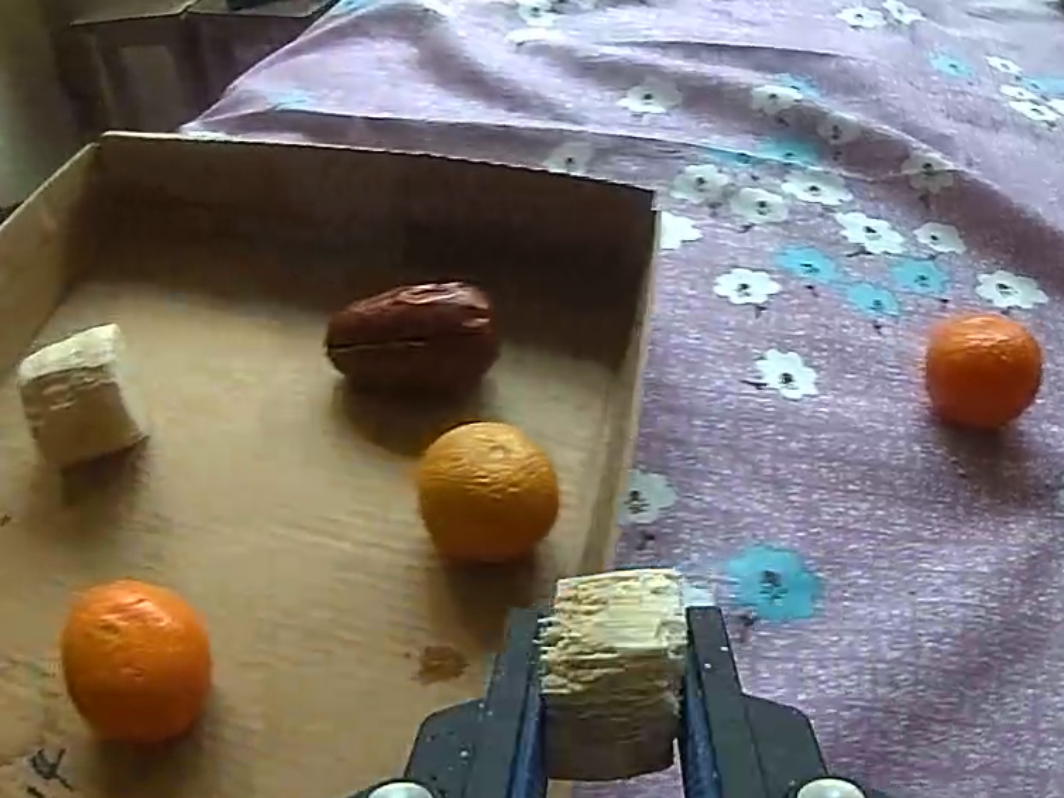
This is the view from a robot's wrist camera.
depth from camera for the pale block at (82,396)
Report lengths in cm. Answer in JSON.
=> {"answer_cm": 19.1}
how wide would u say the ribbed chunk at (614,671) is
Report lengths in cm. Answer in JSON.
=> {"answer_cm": 1.8}
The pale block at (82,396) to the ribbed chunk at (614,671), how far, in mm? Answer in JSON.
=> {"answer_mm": 165}
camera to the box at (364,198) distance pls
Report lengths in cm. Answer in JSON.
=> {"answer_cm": 26.7}
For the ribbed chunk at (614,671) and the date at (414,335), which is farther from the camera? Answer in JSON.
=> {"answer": "date"}
